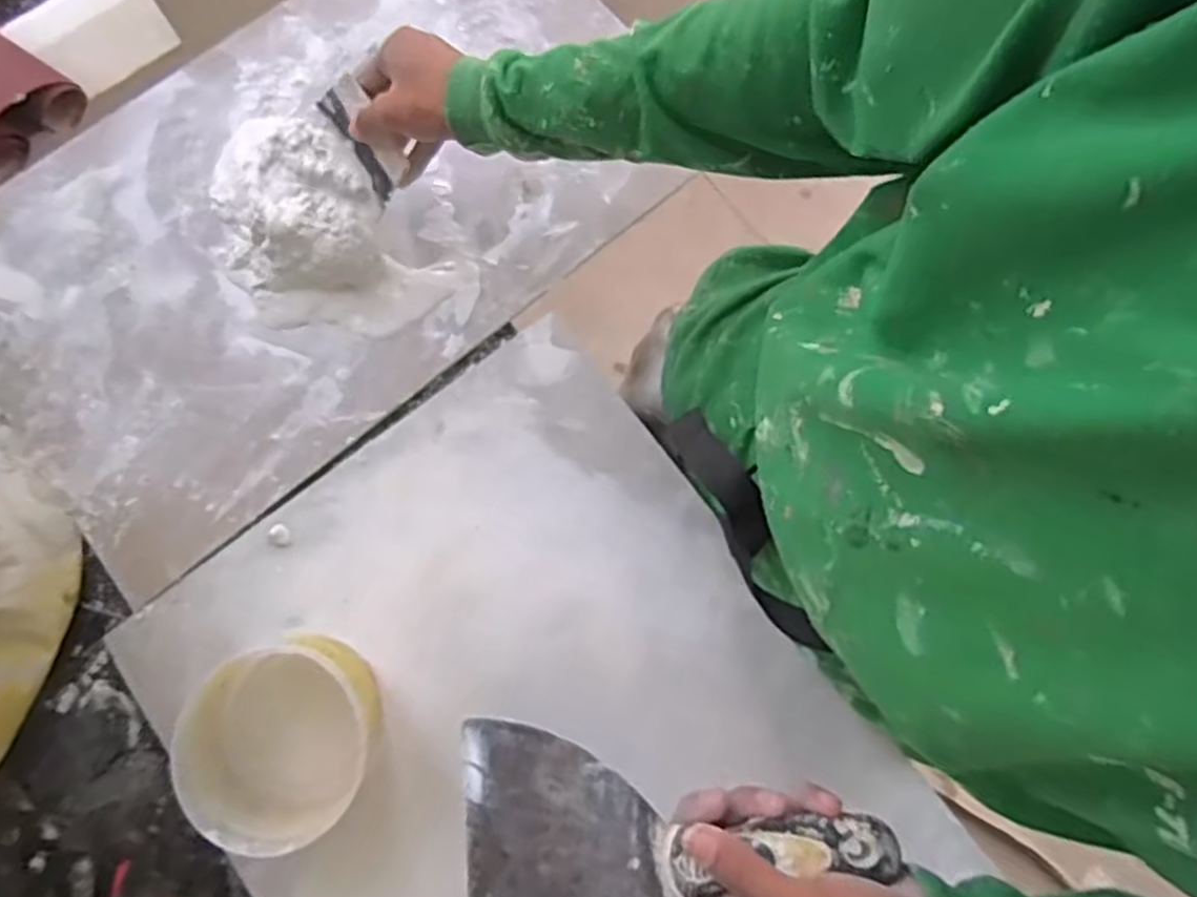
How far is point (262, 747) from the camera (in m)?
0.47
